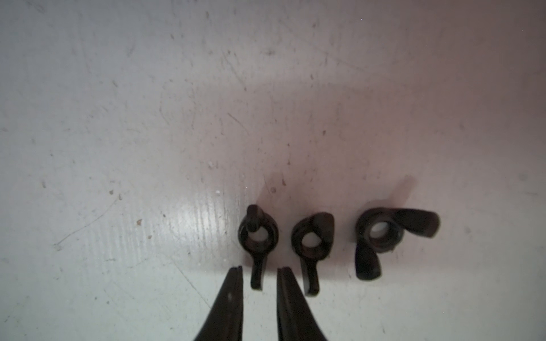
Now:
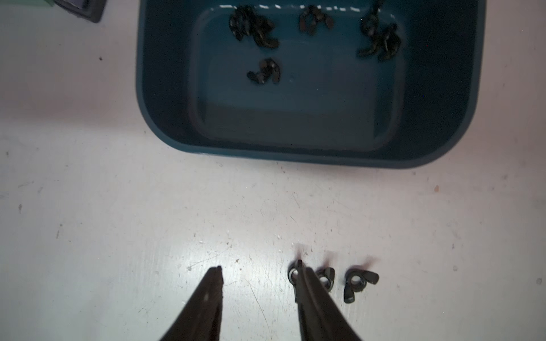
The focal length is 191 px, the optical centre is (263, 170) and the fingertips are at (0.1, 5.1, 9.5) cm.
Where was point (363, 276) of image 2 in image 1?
[397, 220]
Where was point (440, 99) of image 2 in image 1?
out of view
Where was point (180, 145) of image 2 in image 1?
out of view
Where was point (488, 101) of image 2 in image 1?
out of view
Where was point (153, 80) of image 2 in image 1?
out of view
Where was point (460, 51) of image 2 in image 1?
out of view
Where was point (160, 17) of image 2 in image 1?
out of view
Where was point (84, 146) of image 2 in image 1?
out of view
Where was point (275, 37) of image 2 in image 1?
out of view
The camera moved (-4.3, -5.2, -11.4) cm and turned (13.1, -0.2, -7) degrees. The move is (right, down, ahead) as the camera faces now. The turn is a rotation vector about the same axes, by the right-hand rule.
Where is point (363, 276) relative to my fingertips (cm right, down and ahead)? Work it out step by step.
Match in image 1: (397, 220)
Lens distortion: small
Without the rotation = (397, 220) rotated by (-13.1, 0.2, 7) degrees = (401, 289)
Disparity in x = 401 - 363 = 38 px
Pixels from centre = 401 - 263 = 138 px
Depth = (focal length * move right - pixels from centre * move ahead) / disparity = (191 * (-4.3) - 138 * (-11.4)) / 38 = (-821.3 - (-1573.2)) / 38 = 751.9 / 38 = 19.8 cm
Right of the camera: about 10.4 cm
Down from the camera: about 10.3 cm
Offset = (right, down, depth) - fingertips = (10.4, 10.3, 19.8) - (0.1, 5.1, 9.5) = (10.3, 5.2, 10.3) cm
Between the fingers? no
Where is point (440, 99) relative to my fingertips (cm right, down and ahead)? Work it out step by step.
Match in image 1: out of view, so can't triangulate
Depth by eye: about 15.5 cm
Right of the camera: about 14.4 cm
Down from the camera: about -5.4 cm
Offset = (right, down, depth) - fingertips = (14.4, -5.4, 15.5) - (0.1, 5.1, 9.5) = (14.3, -10.5, 6.0) cm
Between the fingers? no
